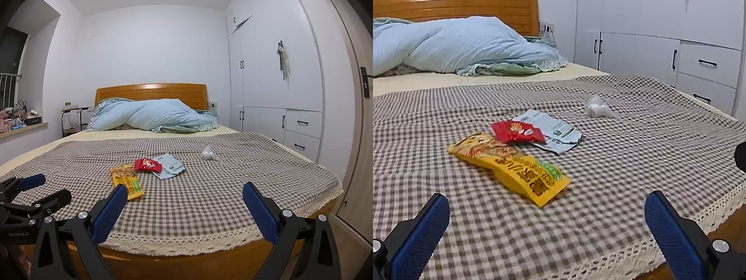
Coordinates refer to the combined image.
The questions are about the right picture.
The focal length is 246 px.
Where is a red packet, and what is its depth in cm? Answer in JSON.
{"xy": [517, 131], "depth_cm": 46.8}
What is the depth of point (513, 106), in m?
0.653
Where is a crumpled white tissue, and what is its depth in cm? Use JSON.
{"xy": [597, 107], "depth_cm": 61.7}
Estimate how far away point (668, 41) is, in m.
1.356
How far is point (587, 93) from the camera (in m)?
0.867
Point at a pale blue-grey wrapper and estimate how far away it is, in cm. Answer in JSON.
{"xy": [551, 129], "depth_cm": 52.2}
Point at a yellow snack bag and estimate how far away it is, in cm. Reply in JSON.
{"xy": [509, 167], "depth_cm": 31.4}
